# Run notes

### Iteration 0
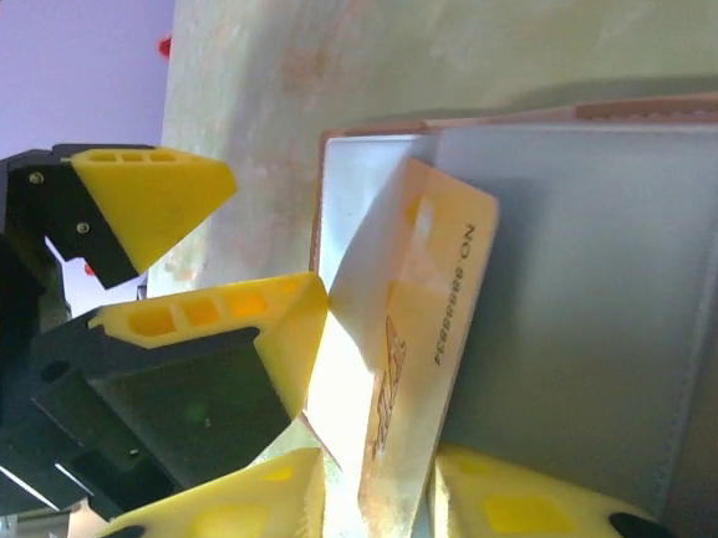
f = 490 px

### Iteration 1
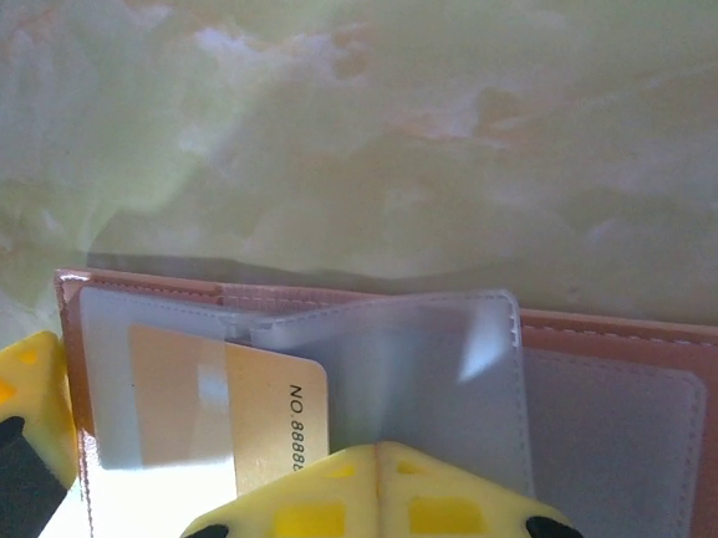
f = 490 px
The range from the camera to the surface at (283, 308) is 104 mm.
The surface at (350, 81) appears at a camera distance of 91 mm.
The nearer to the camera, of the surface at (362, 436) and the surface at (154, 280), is the surface at (362, 436).
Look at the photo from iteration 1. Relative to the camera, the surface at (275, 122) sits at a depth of 99 mm.
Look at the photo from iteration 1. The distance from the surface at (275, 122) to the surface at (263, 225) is 21 mm.
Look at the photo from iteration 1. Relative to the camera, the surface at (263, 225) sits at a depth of 104 mm.
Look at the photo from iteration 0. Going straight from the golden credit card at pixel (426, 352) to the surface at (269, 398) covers 49 mm.
